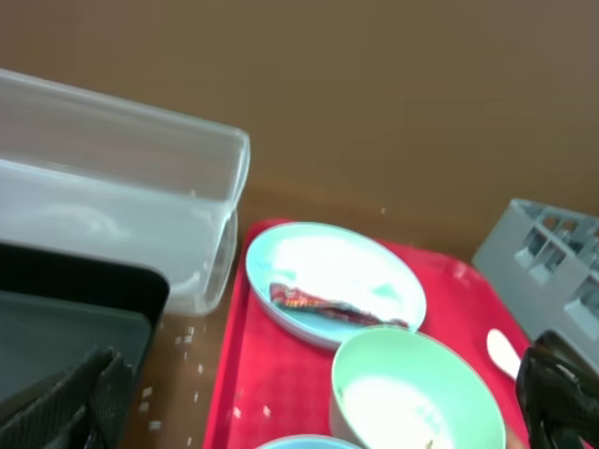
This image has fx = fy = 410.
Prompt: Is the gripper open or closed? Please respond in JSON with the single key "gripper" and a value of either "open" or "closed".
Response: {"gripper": "open"}

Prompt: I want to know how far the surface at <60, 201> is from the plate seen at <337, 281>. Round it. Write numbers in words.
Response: twenty-six centimetres

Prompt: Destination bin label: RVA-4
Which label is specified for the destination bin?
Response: The specified destination bin label is RVA-4.

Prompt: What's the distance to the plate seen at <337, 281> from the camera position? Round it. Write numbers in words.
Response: forty-three centimetres

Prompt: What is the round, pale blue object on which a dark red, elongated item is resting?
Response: It is a plate.

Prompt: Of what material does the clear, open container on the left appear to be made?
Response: The clear container appears to be made of plastic.

